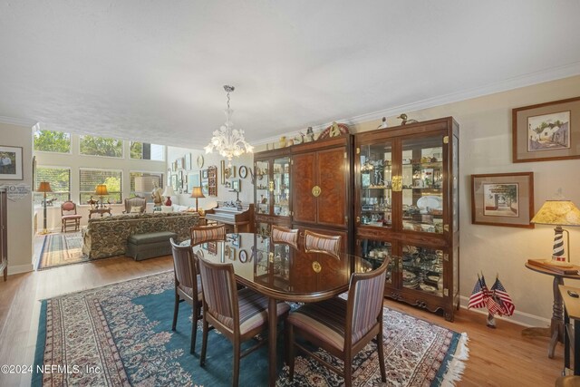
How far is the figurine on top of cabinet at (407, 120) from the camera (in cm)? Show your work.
Opposite edges: (400, 124), (417, 120)
True span ≈ 21.5 cm
Span in the image = √((417 - 400)² + (124 - 120)²) = 17 px
Focal length ≈ 240 px
Distance = focal length × true span / span in the image = 240 × 21.5 / 17 = 303.5 cm
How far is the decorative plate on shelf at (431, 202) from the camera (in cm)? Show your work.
Opposite edges: (416, 201), (442, 202)
True span ≈ 29.2 cm
Span in the image = √((442 - 416)² + (202 - 201)²) = 26 px
Distance = focal length × true span / span in the image = 240 × 29.2 / 26 = 269.5 cm
